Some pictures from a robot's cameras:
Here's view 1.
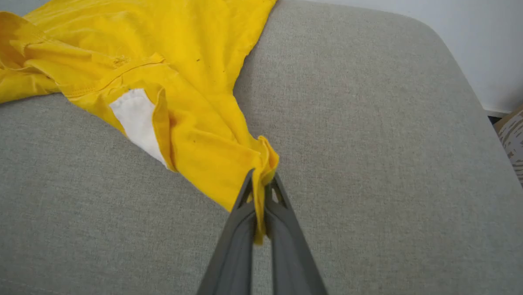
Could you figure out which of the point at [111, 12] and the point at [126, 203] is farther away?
point at [111, 12]
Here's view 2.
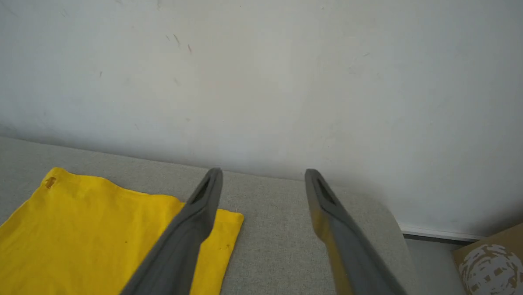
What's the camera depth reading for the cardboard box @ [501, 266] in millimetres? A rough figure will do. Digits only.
555
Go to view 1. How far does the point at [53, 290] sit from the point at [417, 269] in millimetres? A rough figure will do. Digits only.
296
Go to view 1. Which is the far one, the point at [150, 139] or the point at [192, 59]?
point at [192, 59]
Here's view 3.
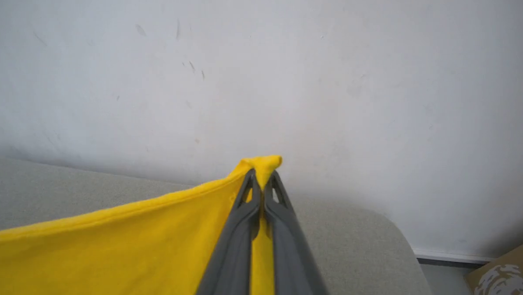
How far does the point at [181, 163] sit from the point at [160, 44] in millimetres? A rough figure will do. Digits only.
276
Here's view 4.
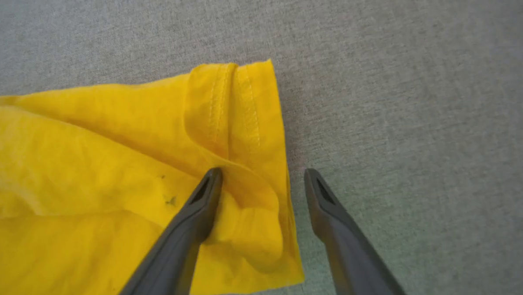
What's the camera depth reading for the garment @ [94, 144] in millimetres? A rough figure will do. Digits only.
101
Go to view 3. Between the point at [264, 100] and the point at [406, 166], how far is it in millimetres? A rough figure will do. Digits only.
340
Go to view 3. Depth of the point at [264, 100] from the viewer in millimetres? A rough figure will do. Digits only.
392
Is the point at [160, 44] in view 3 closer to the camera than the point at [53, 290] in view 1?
Nope
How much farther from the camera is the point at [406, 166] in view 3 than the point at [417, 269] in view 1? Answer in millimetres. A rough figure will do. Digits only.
281
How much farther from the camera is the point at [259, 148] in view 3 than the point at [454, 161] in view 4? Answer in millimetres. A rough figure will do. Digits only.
365
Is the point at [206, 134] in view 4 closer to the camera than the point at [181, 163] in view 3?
Yep
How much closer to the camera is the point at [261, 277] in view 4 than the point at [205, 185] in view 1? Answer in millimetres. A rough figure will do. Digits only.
65
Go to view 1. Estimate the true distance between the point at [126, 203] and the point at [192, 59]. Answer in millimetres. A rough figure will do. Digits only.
161
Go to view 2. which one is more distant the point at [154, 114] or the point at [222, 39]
point at [154, 114]
